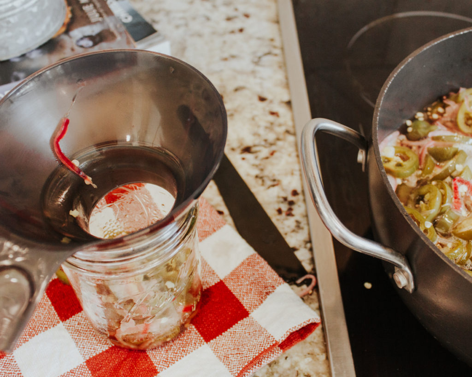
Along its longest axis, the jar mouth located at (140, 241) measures 7.6 cm.
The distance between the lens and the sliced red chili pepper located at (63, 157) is 38.5 cm.
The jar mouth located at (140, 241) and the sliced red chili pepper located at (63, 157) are 8.2 cm apart.
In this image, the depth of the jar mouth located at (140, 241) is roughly 34.4 cm.
